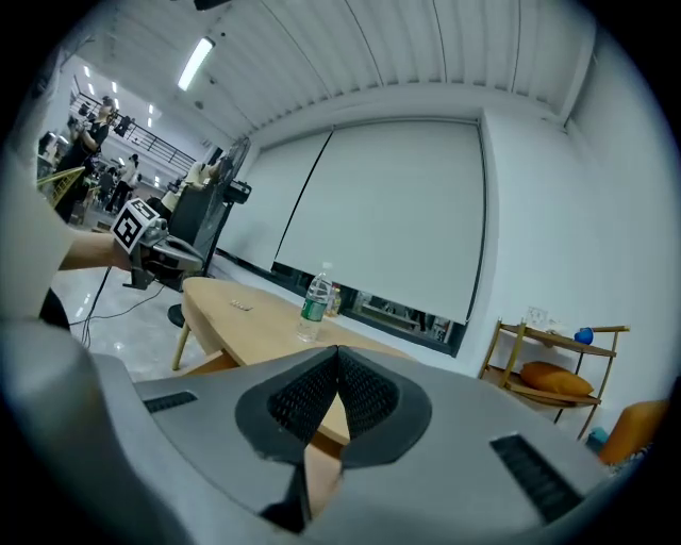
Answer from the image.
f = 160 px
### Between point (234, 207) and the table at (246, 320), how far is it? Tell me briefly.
Somewhere around 2820 millimeters.

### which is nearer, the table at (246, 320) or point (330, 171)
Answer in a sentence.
The table at (246, 320) is closer to the camera.

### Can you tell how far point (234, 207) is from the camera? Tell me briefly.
2400 millimeters.

